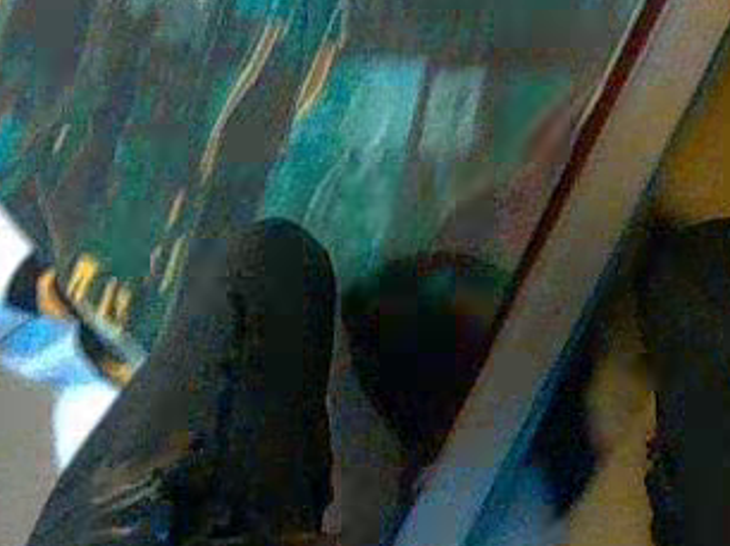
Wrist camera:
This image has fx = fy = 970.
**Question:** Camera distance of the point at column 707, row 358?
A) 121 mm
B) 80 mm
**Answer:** B

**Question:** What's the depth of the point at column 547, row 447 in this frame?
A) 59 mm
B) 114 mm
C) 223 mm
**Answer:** B

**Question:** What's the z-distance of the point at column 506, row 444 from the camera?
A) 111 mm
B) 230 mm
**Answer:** A

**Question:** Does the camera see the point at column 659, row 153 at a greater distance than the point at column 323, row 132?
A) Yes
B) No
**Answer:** B

